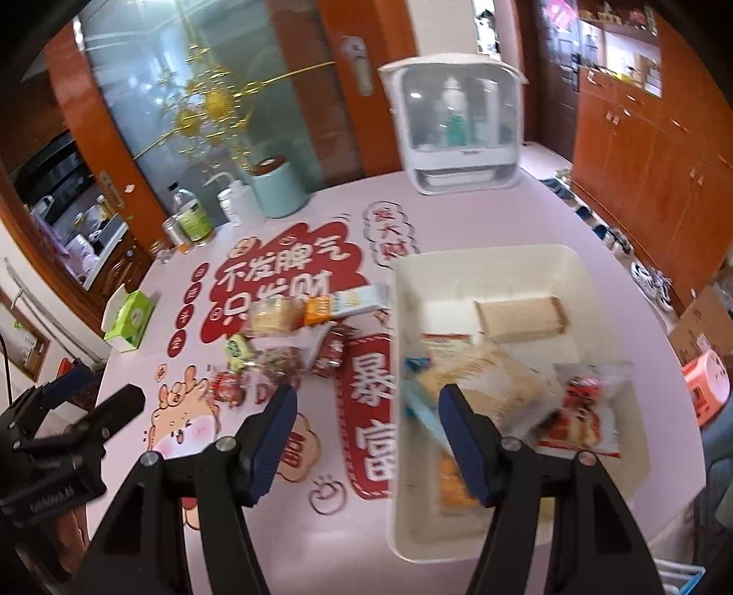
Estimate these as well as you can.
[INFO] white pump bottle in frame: 1
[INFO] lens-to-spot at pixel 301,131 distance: 588 mm
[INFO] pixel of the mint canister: 275,188
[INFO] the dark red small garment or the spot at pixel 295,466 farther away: No dark red small garment in this image
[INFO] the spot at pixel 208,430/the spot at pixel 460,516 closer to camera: The spot at pixel 460,516
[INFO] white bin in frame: 1
